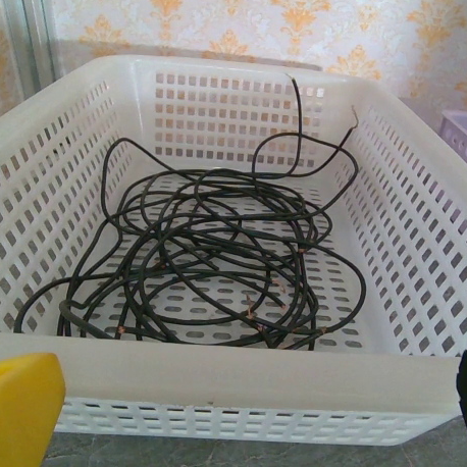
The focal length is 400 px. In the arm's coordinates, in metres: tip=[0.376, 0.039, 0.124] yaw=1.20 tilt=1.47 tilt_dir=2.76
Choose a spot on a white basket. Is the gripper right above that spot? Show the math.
White basket: pixel (460, 275)
Going straight down, the gripper lands at: (253, 396)
Error right in the picture ≈ 0.104 m
Error up in the picture ≈ 0.093 m
Picture right, in the arm's axes = (cos(yaw), sin(yaw)) = (cos(1.20), sin(1.20)) = (0.362, 0.932)
Picture up, in the arm's axes = (-sin(yaw), cos(yaw)) = (-0.932, 0.362)
Move = error right × picture right + error up × picture up = 0.104 × (0.362, 0.932) + 0.093 × (-0.932, 0.362) = (-0.049, 0.131) m
New position = tip + move = (0.376, 0.039) + (-0.049, 0.131) = (0.327, 0.170) m
Distance to move = √((-0.049)² + 0.131²) = 0.140 m
Lined up (within 0.02 m)? 0.140 ≥ 0.02, so no
